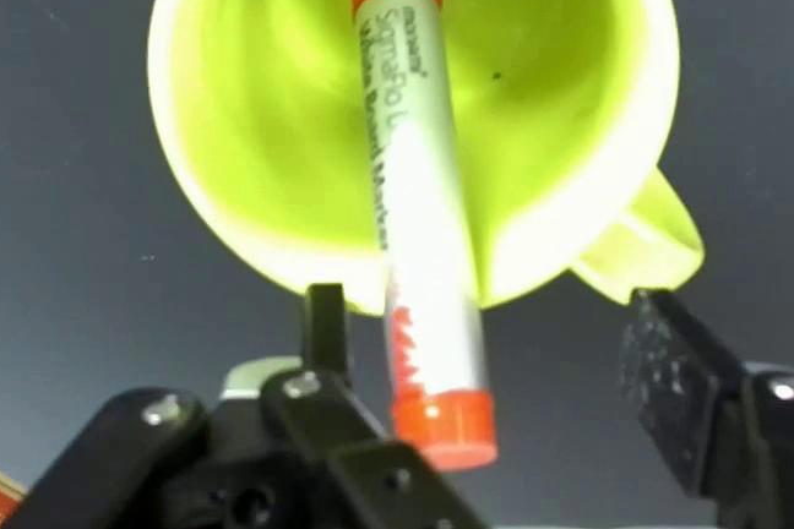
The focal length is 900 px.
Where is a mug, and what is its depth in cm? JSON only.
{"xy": [545, 26], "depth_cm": 21.9}
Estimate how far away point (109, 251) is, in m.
0.281
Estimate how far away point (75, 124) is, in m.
0.261
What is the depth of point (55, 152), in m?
0.266
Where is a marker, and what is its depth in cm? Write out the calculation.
Pixel: (417, 150)
Endpoints: (371, 165), (456, 157)
Apparent span = sqrt((456 - 371)^2 + (165 - 157)^2) = 85 px
Physical span: about 1.5 cm
Distance from the camera = focal length * physical span / apparent span = 900 * 1.5 / 85 = 15.9 cm
